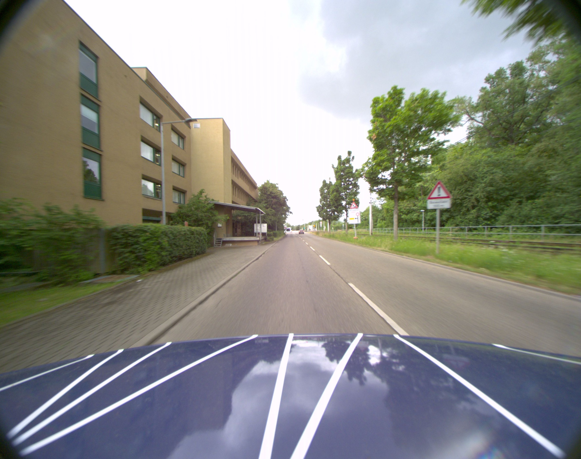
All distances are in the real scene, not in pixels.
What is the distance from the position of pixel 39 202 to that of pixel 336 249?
16.1m

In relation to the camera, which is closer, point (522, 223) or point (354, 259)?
point (354, 259)

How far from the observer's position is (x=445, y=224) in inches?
1275

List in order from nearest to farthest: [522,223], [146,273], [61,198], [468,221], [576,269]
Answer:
[576,269] < [146,273] < [61,198] < [522,223] < [468,221]

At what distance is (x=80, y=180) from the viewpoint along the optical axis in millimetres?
10387

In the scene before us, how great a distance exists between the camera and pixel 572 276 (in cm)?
455

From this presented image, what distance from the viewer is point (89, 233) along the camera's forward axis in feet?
23.5

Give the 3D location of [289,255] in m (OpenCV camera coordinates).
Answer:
(-0.11, 1.53, 13.03)

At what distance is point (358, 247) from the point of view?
52.1ft

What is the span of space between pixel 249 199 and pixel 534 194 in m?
40.5

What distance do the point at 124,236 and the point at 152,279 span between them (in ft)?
6.20

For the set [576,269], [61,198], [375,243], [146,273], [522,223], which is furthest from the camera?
[522,223]

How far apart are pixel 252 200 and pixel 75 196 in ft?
118

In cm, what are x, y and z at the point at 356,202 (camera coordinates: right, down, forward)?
(789, -352, 2483)

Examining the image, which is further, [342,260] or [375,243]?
[375,243]

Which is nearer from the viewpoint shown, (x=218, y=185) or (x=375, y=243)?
(x=375, y=243)

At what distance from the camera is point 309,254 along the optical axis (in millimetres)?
13560

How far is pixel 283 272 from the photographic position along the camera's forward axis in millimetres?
8051

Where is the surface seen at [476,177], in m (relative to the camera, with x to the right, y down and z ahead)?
(20.98, -6.15, 23.10)

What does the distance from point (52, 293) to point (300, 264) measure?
8555mm

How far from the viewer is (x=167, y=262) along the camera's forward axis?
351 inches

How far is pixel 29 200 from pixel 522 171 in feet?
133

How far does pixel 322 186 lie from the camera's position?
3989 centimetres
